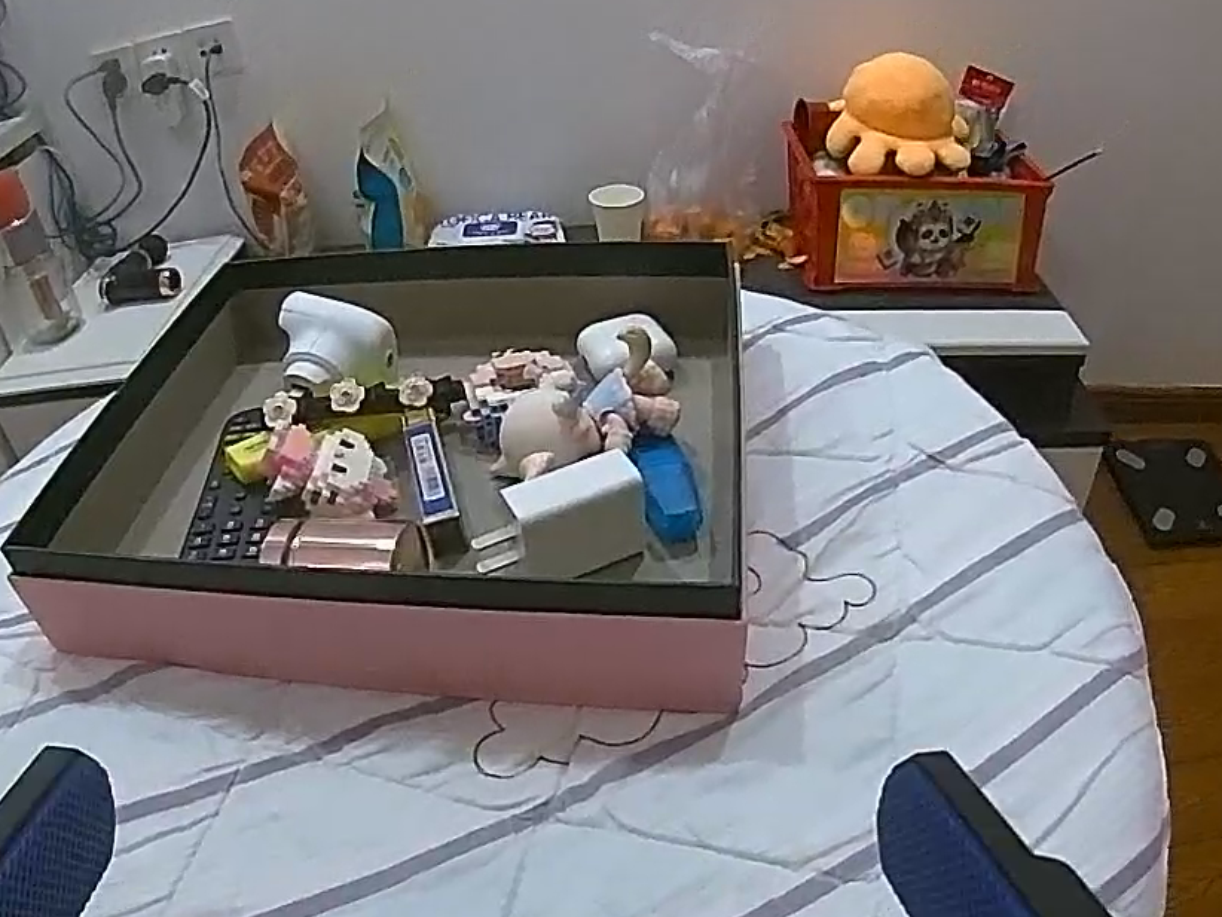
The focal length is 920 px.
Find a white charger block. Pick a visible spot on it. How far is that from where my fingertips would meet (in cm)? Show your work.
Where the fingertips would meet: pixel (498, 754), depth ≈ 12.9 cm
White charger block: pixel (584, 510), depth ≈ 33.1 cm
Ahead = object depth - fingertip depth = 33.1 - 12.9 = 20.2 cm
Right of the fingertips ≈ 3.3 cm
Down from the fingertips ≈ -3.3 cm
Distance = sqrt(ahead^2 + right^2 + down^2) = sqrt(20.2^2 + 3.3^2 + (-3.3)^2) = 20.7 cm
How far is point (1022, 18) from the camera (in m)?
1.00
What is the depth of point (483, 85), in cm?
119.7
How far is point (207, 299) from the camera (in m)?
0.48
